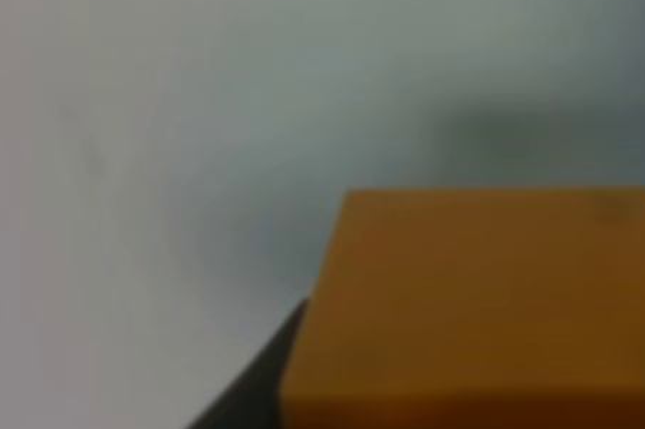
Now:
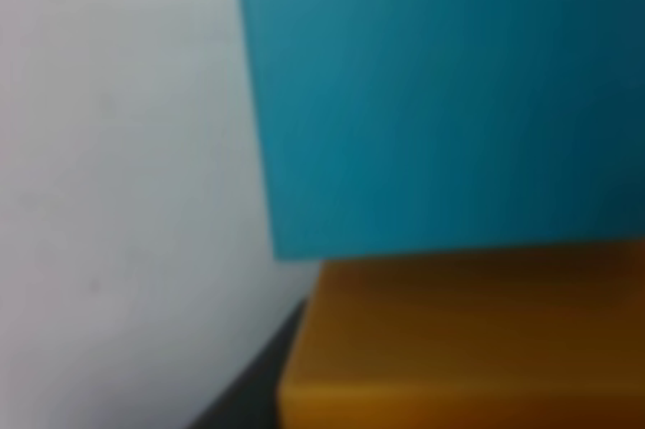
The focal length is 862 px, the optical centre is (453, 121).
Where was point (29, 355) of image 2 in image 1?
out of view
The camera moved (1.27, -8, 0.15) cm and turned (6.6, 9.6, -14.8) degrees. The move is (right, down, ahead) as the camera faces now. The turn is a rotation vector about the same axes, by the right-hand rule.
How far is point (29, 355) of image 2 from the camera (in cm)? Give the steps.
In image 1: out of view, so can't triangulate
Estimated depth ≈ 13.3 cm
